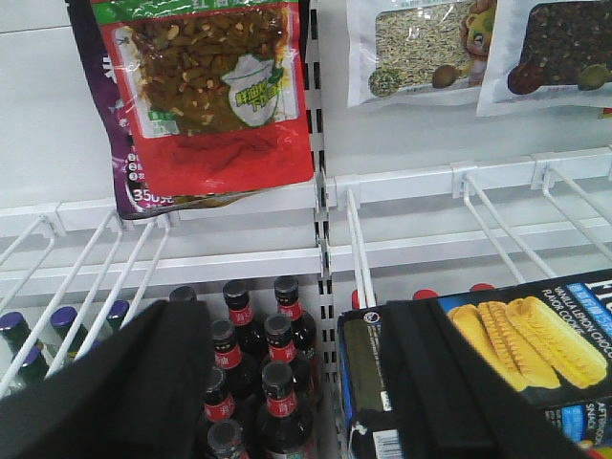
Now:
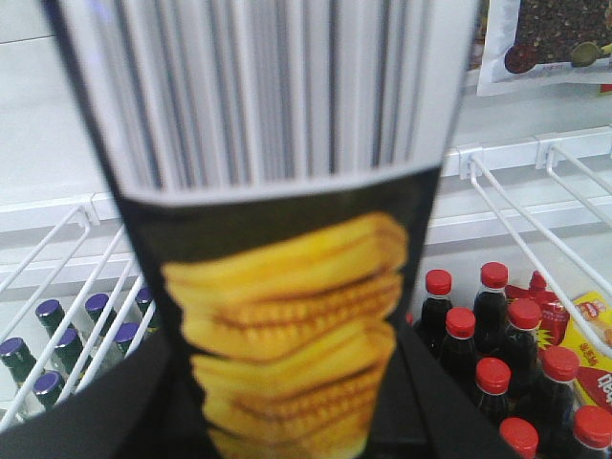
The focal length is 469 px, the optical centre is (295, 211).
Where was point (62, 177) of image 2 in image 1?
[26, 183]
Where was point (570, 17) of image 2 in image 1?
[580, 37]
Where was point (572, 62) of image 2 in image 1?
[579, 85]
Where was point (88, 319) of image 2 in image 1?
[53, 334]
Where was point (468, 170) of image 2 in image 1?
[461, 189]
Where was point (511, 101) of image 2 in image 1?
[508, 119]
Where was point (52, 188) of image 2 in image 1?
[15, 195]
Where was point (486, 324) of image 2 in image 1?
hidden
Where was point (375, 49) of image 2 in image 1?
out of view
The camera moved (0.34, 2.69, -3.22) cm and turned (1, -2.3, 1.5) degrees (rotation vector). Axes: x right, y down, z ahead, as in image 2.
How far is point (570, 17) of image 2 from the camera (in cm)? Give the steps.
Same point in image 1: (580, 37)
Lens distortion: small
Without the rotation = (580, 37) rotated by (-1, 2.3, -1.5) degrees = (600, 34)
Shift in x = 600 − 570 = 30 px
Pixels from centre = 600 − 295 = 305 px
Depth = (focal length × move right − pixels from centre × move ahead) ÷ shift = (469 × 0.34 − 305 × (-3.22)) ÷ 30 = (159.46 − (-982.1)) ÷ 30 = 1141.56 ÷ 30 = 38.1 cm
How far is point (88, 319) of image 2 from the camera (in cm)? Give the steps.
Same point in image 1: (53, 334)
Lens distortion: small
Without the rotation = (53, 334) rotated by (-1, 2.3, -1.5) degrees = (79, 346)
Shift in y = 346 − 319 = 27 px
Pixels from centre = 346 − 211 = 135 px
Depth = (focal length × move down − pixels from centre × move ahead) ÷ shift = (469 × 2.69 − 135 × (-3.22)) ÷ 27 = (1261.61 − (-434.7)) ÷ 27 = 1696.31 ÷ 27 = 62.8 cm
